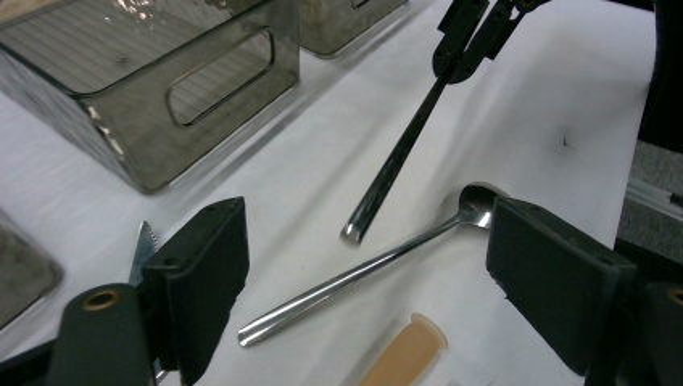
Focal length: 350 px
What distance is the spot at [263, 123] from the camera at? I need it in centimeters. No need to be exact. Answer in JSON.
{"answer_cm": 25}
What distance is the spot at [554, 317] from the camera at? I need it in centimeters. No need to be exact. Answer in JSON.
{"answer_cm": 8}
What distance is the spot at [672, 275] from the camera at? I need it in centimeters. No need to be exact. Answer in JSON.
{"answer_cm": 32}
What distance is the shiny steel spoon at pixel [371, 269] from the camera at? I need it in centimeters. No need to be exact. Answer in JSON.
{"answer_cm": 19}
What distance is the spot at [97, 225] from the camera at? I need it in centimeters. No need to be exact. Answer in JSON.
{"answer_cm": 20}
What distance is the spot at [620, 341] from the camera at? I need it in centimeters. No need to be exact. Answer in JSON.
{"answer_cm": 6}
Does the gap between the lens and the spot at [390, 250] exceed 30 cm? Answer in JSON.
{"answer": false}
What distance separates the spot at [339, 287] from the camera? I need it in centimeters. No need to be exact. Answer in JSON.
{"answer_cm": 18}
